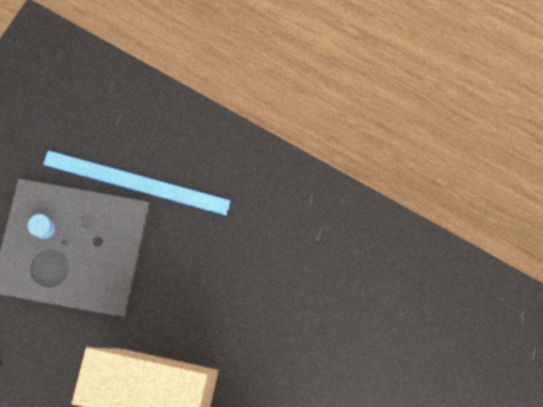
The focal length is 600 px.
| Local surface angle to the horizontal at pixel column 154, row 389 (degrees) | 0 degrees |
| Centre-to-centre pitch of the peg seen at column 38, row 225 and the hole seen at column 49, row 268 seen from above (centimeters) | 5 cm |
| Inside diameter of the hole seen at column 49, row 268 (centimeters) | 4 cm |
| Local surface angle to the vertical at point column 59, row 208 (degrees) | 90 degrees |
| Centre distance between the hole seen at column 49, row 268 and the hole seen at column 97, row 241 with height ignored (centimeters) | 6 cm |
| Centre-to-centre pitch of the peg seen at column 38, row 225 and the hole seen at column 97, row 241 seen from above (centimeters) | 6 cm |
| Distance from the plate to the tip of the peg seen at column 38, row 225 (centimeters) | 2 cm |
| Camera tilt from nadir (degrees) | 14 degrees |
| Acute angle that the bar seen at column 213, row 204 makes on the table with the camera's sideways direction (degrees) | 16 degrees |
